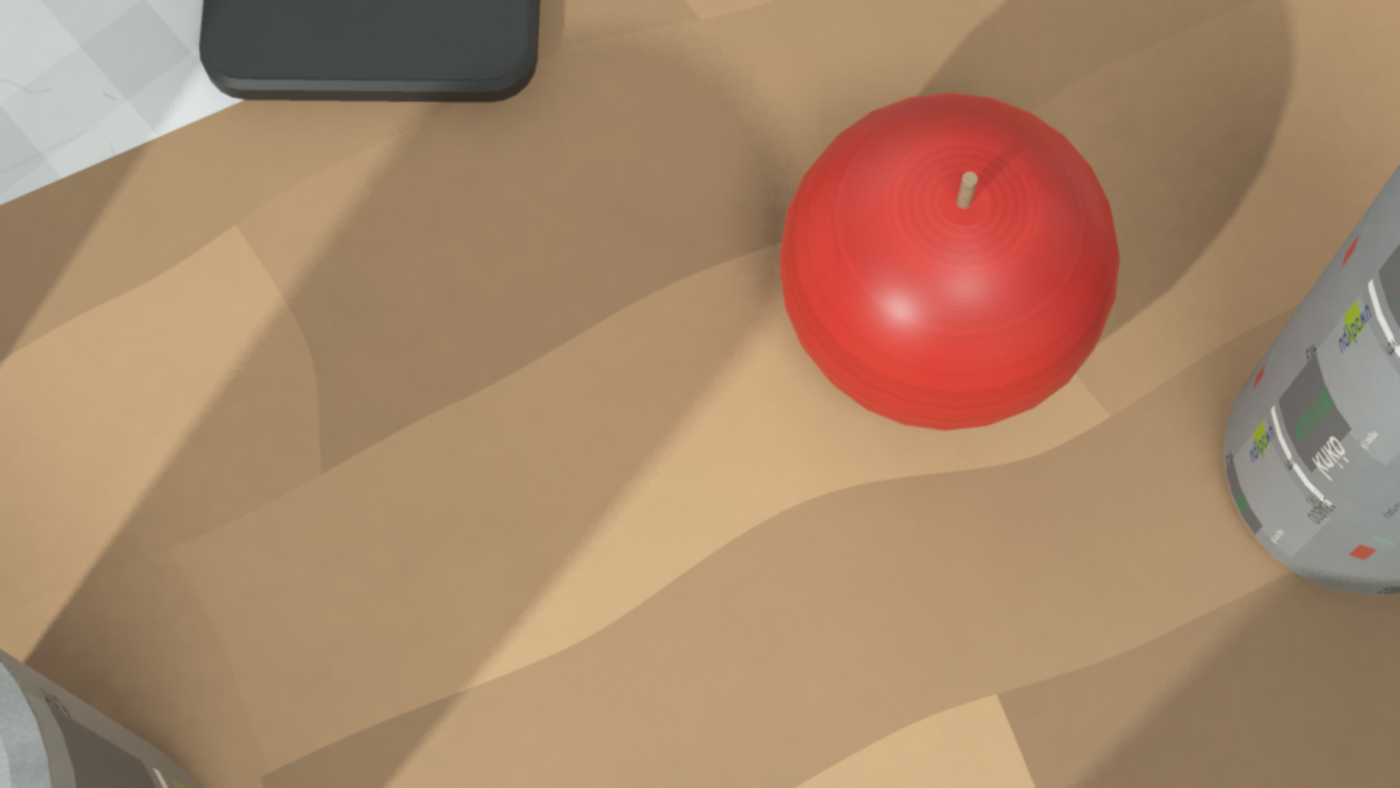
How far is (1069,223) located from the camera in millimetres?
389

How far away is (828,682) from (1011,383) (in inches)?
2.71

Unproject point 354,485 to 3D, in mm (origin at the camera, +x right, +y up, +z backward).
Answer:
(-67, -18, -431)

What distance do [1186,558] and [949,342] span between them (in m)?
0.074

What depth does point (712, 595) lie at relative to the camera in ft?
1.388

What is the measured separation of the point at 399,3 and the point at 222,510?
0.360 ft

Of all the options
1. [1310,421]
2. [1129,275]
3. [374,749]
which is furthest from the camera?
[1129,275]

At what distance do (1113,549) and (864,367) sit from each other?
0.222 feet

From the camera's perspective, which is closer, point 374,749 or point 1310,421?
point 1310,421

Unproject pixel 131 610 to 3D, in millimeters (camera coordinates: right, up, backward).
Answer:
(-109, -41, -423)

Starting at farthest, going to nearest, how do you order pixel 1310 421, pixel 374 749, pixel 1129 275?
pixel 1129 275, pixel 374 749, pixel 1310 421

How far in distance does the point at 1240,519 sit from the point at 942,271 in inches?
3.47

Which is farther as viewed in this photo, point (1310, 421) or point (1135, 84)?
point (1135, 84)

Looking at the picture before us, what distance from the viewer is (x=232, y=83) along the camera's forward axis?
17.69 inches

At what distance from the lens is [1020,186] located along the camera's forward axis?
0.387m

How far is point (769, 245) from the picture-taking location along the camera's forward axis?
44.5cm

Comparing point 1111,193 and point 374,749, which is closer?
point 374,749

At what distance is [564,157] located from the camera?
45.1 cm

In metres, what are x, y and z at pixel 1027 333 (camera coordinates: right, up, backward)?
(0.057, 0.011, -0.387)

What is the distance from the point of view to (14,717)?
29.6cm

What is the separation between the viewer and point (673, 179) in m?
0.450

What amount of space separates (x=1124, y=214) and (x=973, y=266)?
7.5 centimetres

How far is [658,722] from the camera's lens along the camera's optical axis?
0.416 metres
